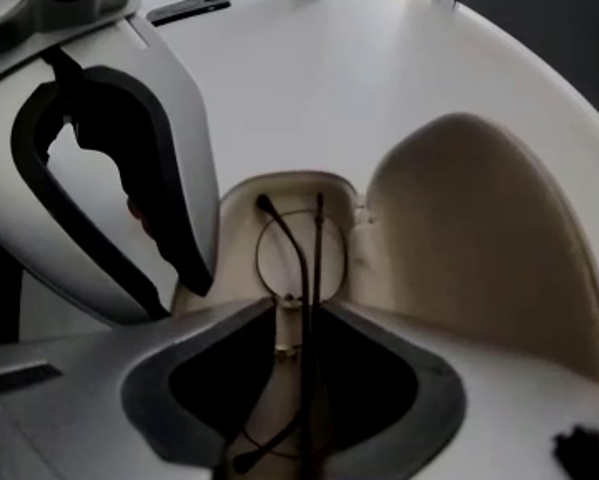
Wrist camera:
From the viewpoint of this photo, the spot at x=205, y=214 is 99 mm away.
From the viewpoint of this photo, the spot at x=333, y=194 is 136 mm away.
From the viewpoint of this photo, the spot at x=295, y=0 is 274 mm away.
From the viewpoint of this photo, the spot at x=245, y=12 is 266 mm away.
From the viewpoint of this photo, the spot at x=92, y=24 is 52 mm away.
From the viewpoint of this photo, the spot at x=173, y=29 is 263 mm away.
